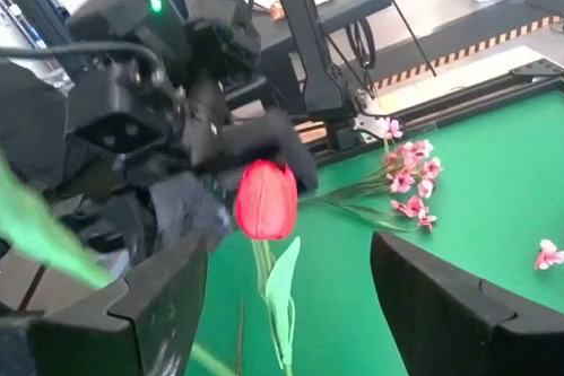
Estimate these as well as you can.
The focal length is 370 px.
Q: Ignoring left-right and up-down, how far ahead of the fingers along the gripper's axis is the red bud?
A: Approx. 3.4 inches
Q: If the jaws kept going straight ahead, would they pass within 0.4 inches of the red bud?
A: No
